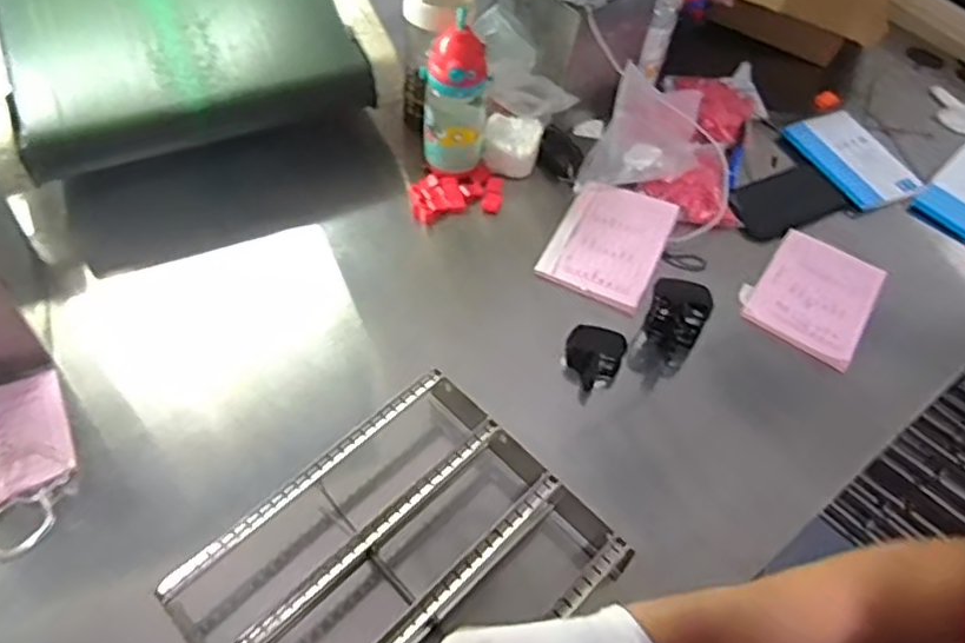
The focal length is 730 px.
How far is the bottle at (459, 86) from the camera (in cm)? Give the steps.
Edge pixels: (459, 15), (459, 176)
Physical span across the view ~ 20.0 cm
Apparent span = 176 - 15 = 161 px
Depth = focal length * physical span / apparent span = 730 * 20.0 / 161 = 90.7 cm
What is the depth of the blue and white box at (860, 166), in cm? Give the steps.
Edge pixels: (806, 119), (895, 203)
Physical span across the view ~ 17.4 cm
Apparent span = sqrt((895 - 806)**2 + (203 - 119)**2) = 122 px
Depth = focal length * physical span / apparent span = 730 * 17.4 / 122 = 104.1 cm
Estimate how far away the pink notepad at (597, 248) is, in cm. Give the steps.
Edge pixels: (628, 189), (584, 295)
Physical span across the view ~ 14.2 cm
Apparent span = sqrt((628 - 584)**2 + (295 - 189)**2) = 115 px
Depth = focal length * physical span / apparent span = 730 * 14.2 / 115 = 90.1 cm
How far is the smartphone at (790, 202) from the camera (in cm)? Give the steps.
Edge pixels: (740, 230), (837, 188)
Physical span across the view ~ 14.1 cm
Apparent span = sqrt((837 - 740)**2 + (230 - 188)**2) = 106 px
Depth = focal length * physical span / apparent span = 730 * 14.1 / 106 = 97.1 cm
